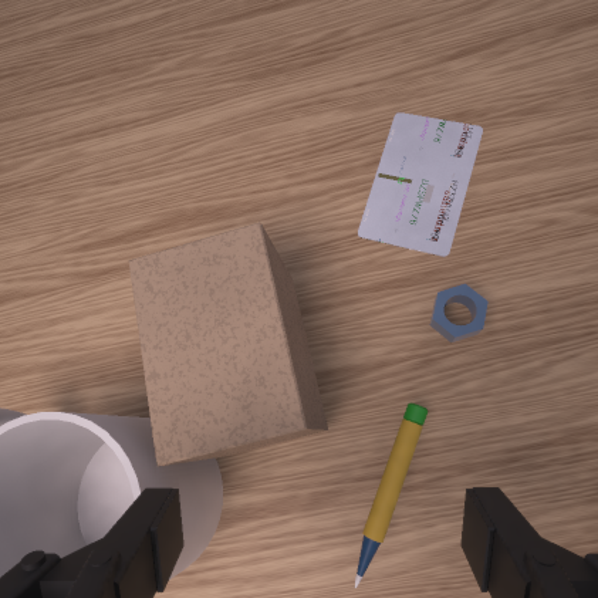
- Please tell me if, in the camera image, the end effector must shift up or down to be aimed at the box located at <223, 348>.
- Up.
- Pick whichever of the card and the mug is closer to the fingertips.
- The mug.
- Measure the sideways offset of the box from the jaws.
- 1.6 inches left.
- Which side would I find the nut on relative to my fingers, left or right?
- Right.
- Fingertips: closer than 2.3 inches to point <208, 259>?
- Nope.
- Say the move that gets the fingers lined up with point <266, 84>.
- 1.5 inches left, 7.1 inches up.
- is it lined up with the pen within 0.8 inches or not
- Nope.
